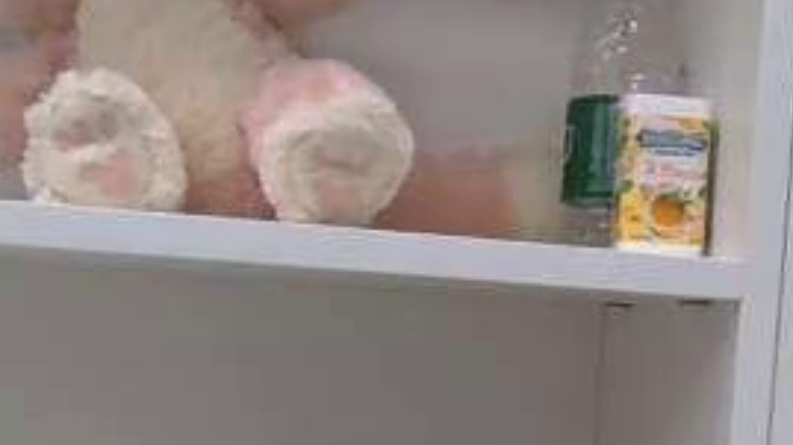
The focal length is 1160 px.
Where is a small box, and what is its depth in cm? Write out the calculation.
Position in the image: (664, 175)
Endpoints: (617, 171), (708, 177)
Apparent size = sqrt((708 - 617)^2 + (177 - 171)^2) = 91 px
Actual size ≈ 4.4 cm
Distance from the camera = focal length * actual size / apparent size = 1160 * 4.4 / 91 = 56.1 cm
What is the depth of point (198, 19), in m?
0.589
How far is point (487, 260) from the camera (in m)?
0.498
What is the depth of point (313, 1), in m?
0.605
